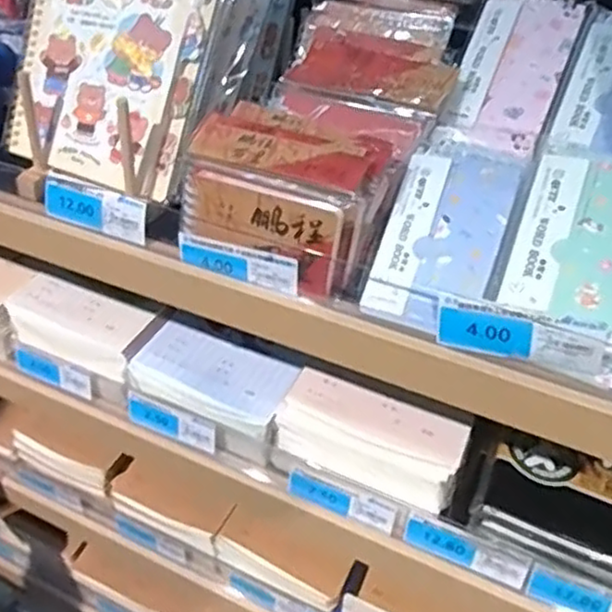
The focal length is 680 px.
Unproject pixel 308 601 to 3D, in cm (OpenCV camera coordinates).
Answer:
(0.1, 30.7, 73.7)

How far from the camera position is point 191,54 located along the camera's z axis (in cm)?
50.0

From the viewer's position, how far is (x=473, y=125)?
0.549 metres

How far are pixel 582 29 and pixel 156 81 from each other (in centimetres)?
33.4

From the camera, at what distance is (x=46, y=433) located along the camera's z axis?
82.1 centimetres

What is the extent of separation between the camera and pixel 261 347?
67.2 centimetres

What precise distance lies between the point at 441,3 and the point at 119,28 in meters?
0.285

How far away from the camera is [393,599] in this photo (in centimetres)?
71.4

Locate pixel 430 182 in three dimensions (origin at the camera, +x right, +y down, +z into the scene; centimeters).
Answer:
(8.6, -8.7, 48.5)

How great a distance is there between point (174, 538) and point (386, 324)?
460 mm

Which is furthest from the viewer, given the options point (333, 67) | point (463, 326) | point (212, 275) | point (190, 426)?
point (190, 426)

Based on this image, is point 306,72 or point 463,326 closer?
point 463,326

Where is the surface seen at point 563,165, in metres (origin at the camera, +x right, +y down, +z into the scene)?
(0.166, -0.092, 0.457)

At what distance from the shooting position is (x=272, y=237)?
1.534ft

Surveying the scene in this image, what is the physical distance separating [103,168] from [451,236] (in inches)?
10.79

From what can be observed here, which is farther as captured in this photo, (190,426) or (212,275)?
(190,426)

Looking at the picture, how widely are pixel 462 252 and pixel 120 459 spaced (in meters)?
0.514

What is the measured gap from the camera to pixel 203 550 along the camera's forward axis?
30.61 inches

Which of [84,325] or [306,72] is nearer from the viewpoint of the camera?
[306,72]

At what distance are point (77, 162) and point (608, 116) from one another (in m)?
0.409

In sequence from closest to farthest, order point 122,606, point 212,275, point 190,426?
point 212,275
point 190,426
point 122,606

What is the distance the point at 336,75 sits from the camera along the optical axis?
1.830 feet

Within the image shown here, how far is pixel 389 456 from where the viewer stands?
57.8cm
